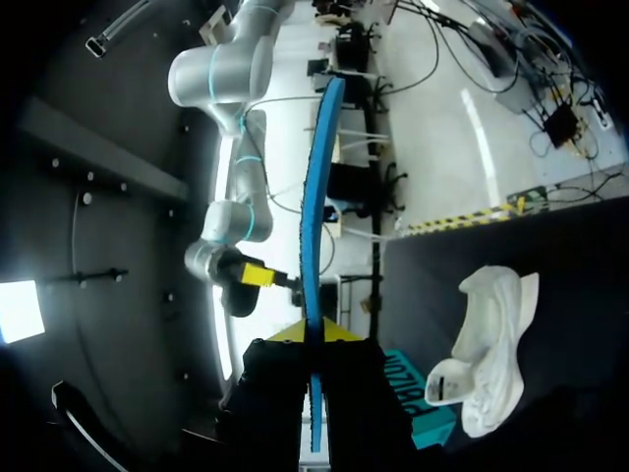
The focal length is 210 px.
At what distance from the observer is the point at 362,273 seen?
323.8 cm

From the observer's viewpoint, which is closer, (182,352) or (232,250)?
(232,250)

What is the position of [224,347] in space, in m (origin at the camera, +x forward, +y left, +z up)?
(2.714, 1.414, -1.655)

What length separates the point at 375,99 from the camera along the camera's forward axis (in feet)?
8.21

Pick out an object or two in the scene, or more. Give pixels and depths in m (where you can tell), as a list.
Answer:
- insole (316, 197): 0.080 m
- shoe (491, 348)

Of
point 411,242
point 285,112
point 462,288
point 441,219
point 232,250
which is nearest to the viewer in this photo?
point 462,288

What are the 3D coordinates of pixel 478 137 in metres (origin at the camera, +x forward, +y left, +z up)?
(0.922, -1.074, 0.687)

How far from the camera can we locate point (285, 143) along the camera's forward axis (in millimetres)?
3289

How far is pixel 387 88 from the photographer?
2.25 metres

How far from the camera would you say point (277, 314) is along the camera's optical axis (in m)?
3.14

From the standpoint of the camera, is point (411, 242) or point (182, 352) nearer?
point (411, 242)

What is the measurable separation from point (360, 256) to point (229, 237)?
2943mm

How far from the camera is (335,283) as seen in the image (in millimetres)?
2714

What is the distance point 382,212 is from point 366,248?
64.7 cm

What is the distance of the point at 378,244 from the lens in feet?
10.59

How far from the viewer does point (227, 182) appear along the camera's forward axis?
3135mm

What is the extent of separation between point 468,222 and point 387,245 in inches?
33.99

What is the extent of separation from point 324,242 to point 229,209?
2806 mm
